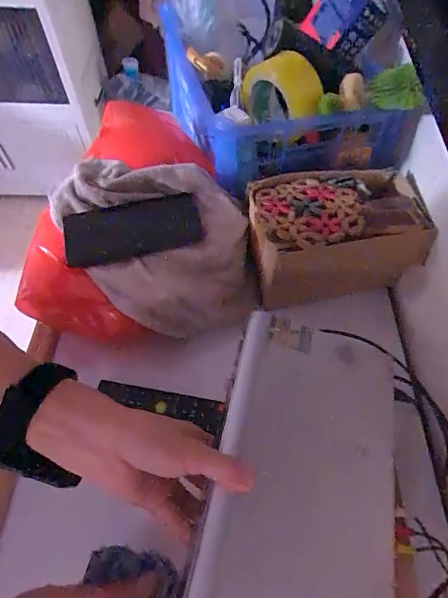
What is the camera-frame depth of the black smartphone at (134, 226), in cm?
47.8
